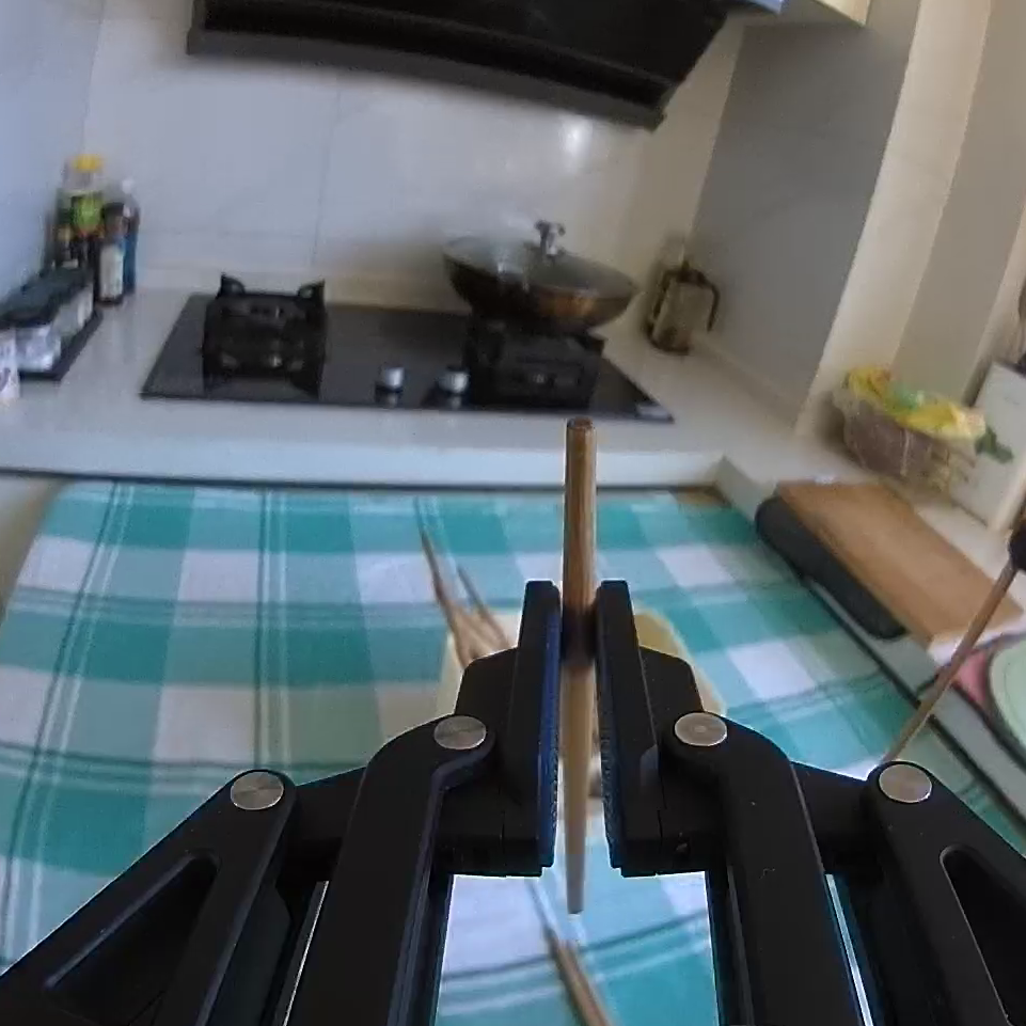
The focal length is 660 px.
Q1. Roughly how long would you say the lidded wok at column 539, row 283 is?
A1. 0.303 m

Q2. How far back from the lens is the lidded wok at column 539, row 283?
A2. 0.908 m

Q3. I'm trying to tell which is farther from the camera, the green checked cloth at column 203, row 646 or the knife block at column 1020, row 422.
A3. the knife block

